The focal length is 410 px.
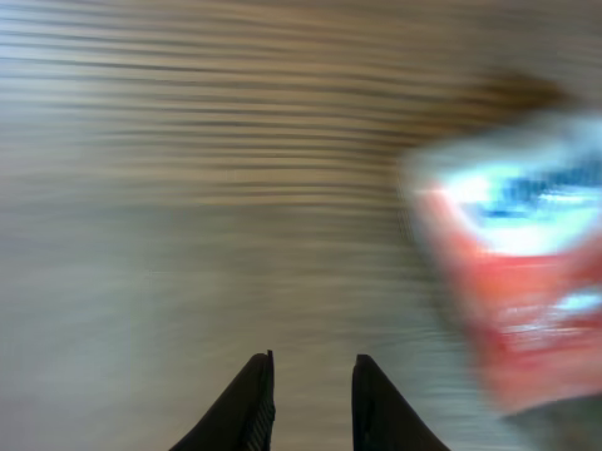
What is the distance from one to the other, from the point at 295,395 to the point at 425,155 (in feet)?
0.299

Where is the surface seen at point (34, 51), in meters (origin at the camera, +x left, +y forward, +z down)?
(0.066, 0.102, -0.043)

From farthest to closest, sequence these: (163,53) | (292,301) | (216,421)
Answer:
(292,301), (163,53), (216,421)

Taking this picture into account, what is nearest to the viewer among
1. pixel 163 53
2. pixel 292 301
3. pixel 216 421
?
pixel 216 421

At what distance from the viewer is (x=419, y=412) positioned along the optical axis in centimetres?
14.6

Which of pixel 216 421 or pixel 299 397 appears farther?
pixel 299 397

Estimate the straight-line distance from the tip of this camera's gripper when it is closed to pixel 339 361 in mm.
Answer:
45

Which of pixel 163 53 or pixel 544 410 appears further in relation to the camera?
pixel 544 410

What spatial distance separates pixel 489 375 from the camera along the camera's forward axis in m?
0.140

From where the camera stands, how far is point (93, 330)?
130 millimetres

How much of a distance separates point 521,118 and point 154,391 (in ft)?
0.469

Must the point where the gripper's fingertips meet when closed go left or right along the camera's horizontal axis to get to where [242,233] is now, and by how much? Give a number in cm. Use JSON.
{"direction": "left", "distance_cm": 1.9}

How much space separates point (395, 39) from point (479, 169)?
1.64 inches

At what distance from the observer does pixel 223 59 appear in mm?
104

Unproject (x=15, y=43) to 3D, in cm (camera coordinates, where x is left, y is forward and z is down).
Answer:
(7.0, 10.1, -4.5)

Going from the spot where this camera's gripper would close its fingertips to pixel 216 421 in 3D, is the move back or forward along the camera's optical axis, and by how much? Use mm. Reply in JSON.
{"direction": "back", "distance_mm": 32}

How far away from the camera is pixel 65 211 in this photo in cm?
11.6

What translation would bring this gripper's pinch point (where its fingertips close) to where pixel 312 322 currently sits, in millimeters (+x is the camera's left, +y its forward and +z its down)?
(-1, 36, -3)

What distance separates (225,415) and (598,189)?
11.6 centimetres

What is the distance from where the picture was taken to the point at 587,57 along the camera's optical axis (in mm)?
105

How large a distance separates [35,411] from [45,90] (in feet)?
0.353

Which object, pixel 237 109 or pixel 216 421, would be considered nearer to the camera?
pixel 216 421

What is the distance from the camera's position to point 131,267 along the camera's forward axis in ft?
0.403

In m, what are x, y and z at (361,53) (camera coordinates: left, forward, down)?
(-0.016, 0.104, -0.044)

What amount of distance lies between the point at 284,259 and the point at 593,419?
13.3 centimetres

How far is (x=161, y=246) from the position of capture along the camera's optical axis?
12.1 centimetres

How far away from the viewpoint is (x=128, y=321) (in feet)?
0.424
